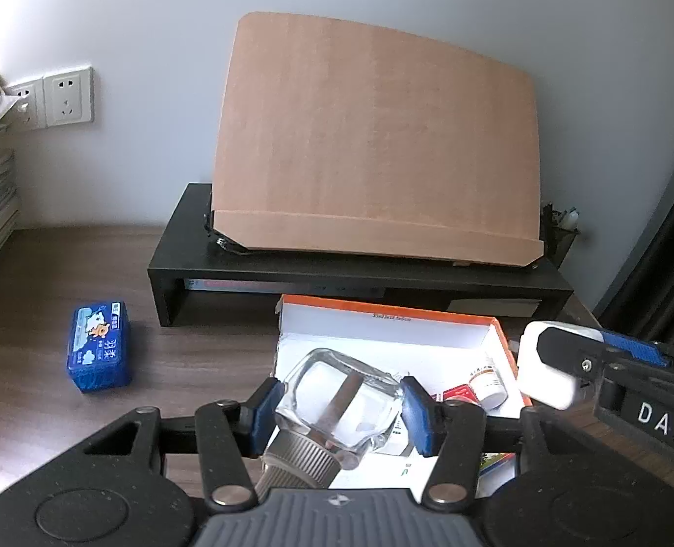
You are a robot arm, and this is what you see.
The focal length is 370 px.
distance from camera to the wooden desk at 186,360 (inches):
12.9
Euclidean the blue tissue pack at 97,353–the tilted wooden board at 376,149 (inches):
13.4
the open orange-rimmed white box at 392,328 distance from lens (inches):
14.6
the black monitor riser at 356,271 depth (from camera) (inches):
13.9
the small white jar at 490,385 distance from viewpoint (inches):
12.3
